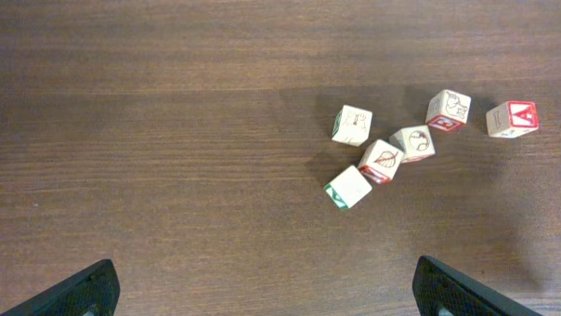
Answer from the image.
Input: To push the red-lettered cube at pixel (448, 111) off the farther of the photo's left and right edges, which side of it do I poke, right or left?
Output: right
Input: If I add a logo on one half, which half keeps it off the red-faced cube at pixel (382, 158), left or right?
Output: left
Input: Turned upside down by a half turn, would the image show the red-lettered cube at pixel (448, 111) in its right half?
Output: no
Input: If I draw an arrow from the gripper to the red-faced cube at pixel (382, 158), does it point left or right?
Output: right
